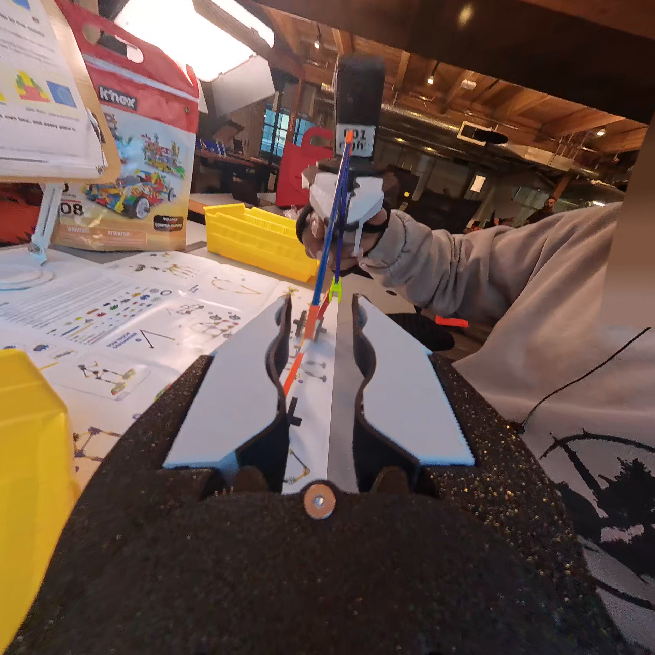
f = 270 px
Between the blue rod at x=332, y=219 and the toy kit box at x=142, y=159, the one closer to the camera is the blue rod.
Of the yellow-green clip at x=334, y=289 and pixel x=517, y=14, the one farther from the camera is pixel x=517, y=14.
The camera sees pixel x=509, y=54 at a depth of 118.0 inches.
